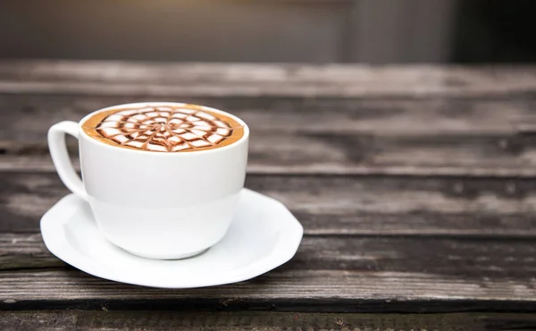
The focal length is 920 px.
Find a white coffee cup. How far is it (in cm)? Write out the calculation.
Pixel: (154, 190)
Edge pixels: (55, 166), (234, 207)
Apparent size = √((234 − 55)² + (207 − 166)²) = 184 px
True size ≈ 10.3 cm
Depth = focal length × true size / apparent size = 920 × 10.3 / 184 = 51.5 cm
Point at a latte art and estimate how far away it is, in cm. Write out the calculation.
Pixel: (164, 127)
Edge pixels: (82, 125), (241, 129)
Apparent size = √((241 − 82)² + (129 − 125)²) = 159 px
True size ≈ 9.2 cm
Depth = focal length × true size / apparent size = 920 × 9.2 / 159 = 53.2 cm
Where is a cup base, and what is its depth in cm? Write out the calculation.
Pixel: (167, 255)
Edge pixels: (123, 250), (207, 250)
Apparent size = 207 − 123 = 84 px
True size ≈ 4.9 cm
Depth = focal length × true size / apparent size = 920 × 4.9 / 84 = 53.7 cm
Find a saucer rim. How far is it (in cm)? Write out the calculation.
Pixel: (233, 275)
Edge pixels: (46, 244), (294, 253)
Apparent size = √((294 − 46)² + (253 − 244)²) = 248 px
True size ≈ 14.1 cm
Depth = focal length × true size / apparent size = 920 × 14.1 / 248 = 52.3 cm
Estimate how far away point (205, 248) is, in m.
0.535
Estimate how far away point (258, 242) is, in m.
0.553
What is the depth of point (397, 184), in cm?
70.1
